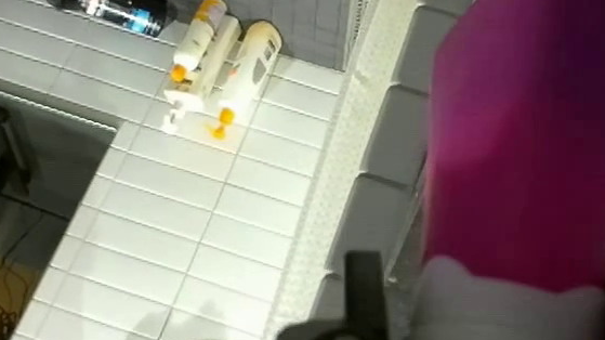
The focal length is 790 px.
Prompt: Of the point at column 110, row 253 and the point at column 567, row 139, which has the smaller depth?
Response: The point at column 567, row 139.

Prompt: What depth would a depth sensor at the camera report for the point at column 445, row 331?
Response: 0.13 m.

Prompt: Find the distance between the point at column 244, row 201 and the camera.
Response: 1.74 m.

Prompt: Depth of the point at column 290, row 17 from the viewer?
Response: 1.84 m.

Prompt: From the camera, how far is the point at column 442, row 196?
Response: 0.15 m.

